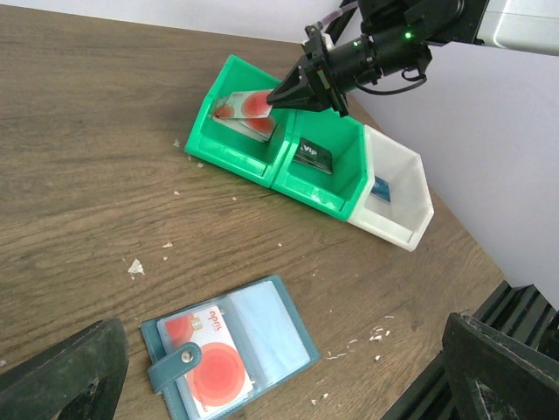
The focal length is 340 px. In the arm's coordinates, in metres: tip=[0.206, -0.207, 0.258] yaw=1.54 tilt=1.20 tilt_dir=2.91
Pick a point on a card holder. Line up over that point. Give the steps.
Card holder: at (222, 350)
Where the gripper would land: below the image
Gap right in the image ≈ 0.050 m
Gap up in the image ≈ 0.078 m
Image right, in the arm's axes = (cos(yaw), sin(yaw)) = (cos(1.54), sin(1.54)) = (0.031, 1.000)
Image up, in the arm's axes = (-sin(yaw), cos(yaw)) = (-1.000, 0.031)
Move = gap right × image right + gap up × image up = 0.050 × (0.031, 1.000) + 0.078 × (-1.000, 0.031) = (-0.076, 0.052) m
Goal = tip + move = (0.206, -0.207) + (-0.076, 0.052) = (0.130, -0.155) m
Length of the move = √((-0.076)² + 0.052²) = 0.092 m
Already lined up (within 0.02 m)? 0.092 ≥ 0.02, so no
